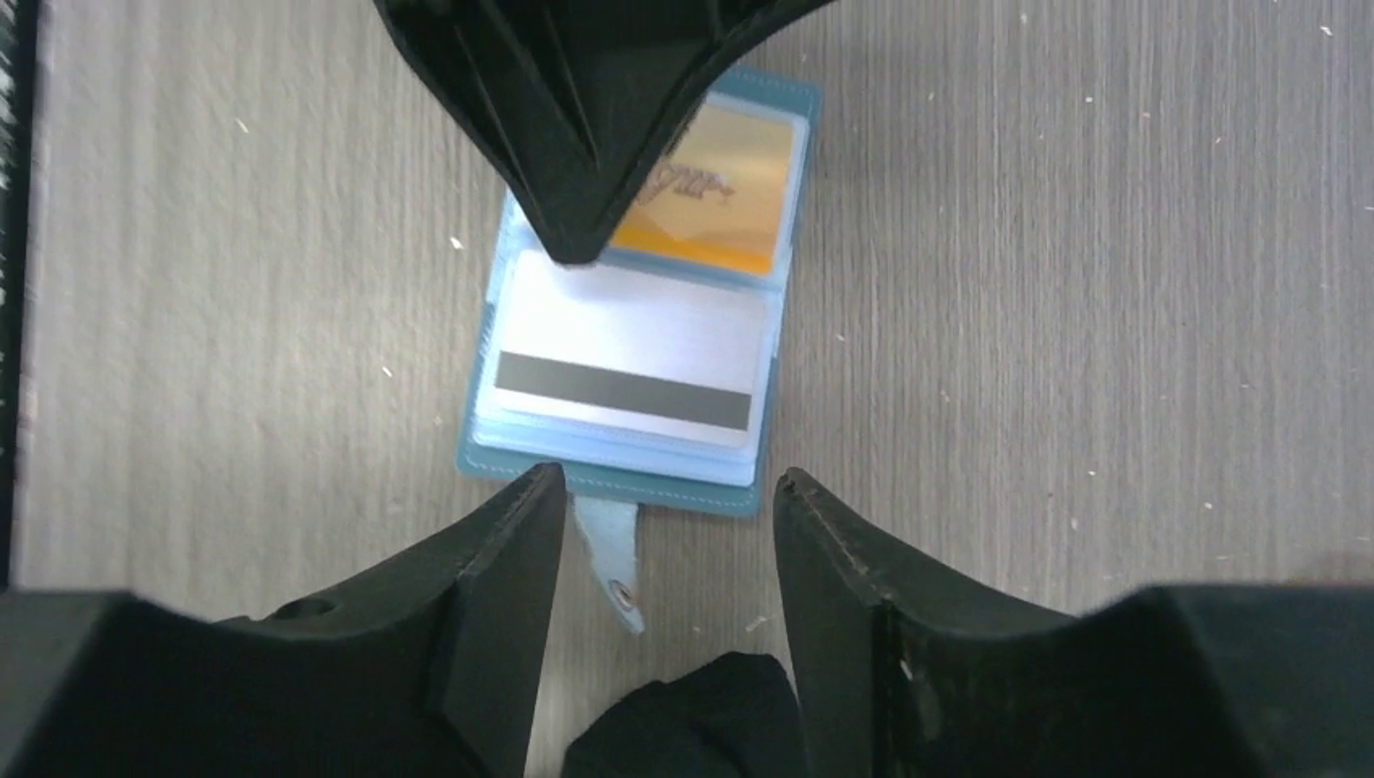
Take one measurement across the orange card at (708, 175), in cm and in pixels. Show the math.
Real span ≈ 5.5 cm
Edges: (692, 260), (722, 106)
Apparent span = √((722 − 692)² + (260 − 106)²) = 157 px
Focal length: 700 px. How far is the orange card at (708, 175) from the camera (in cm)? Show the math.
Distance = focal length × real span / apparent span = 700 × 5.5 / 157 = 24.5 cm
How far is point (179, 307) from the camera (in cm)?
22.5
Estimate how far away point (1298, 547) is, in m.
0.297
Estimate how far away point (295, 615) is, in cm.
7.6
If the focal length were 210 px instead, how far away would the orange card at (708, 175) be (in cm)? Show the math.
Distance = focal length × real span / apparent span = 210 × 5.5 / 157 = 7.4 cm
